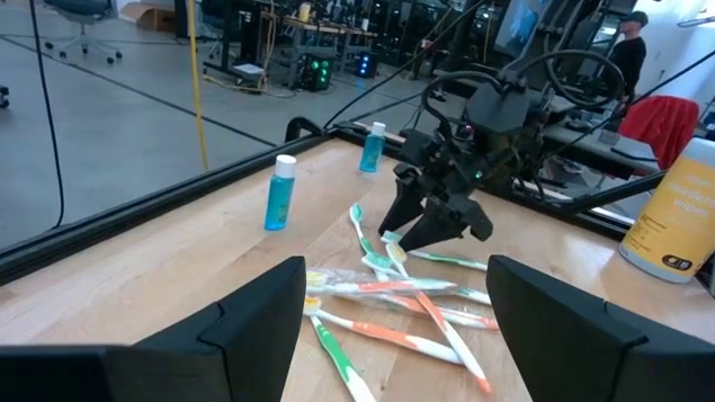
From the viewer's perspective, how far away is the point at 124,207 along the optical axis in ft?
1.286

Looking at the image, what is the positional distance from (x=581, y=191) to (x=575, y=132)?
0.568 meters

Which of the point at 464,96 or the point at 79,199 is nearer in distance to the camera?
the point at 464,96

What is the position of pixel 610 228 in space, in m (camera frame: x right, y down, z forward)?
(0.484, 0.052, 0.685)

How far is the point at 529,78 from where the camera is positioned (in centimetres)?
46.8

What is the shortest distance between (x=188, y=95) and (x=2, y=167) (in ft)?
6.656

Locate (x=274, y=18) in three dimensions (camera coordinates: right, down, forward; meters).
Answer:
(-1.071, -2.346, 4.696)

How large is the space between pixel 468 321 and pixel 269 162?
39.5 cm

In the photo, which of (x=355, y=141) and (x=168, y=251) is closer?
(x=168, y=251)

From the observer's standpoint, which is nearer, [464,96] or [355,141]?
[355,141]

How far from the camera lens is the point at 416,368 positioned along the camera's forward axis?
0.311 m

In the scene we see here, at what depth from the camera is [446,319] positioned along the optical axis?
0.369 metres

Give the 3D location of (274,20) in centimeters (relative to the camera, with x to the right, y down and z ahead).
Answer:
(-107.5, -232.7, 471.7)

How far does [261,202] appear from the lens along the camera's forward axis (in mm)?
496

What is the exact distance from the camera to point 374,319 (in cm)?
34.9

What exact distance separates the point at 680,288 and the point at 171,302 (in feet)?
2.370

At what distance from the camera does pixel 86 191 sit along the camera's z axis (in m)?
1.862

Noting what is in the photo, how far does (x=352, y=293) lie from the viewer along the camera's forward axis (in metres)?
0.349

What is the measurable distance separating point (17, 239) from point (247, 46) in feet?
13.594

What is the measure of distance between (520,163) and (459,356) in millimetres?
509

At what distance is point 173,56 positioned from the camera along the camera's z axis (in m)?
4.980

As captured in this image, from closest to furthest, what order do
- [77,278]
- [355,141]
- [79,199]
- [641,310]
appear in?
[77,278]
[641,310]
[355,141]
[79,199]

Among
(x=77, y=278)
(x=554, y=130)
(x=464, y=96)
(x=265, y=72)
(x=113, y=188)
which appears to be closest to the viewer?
(x=77, y=278)
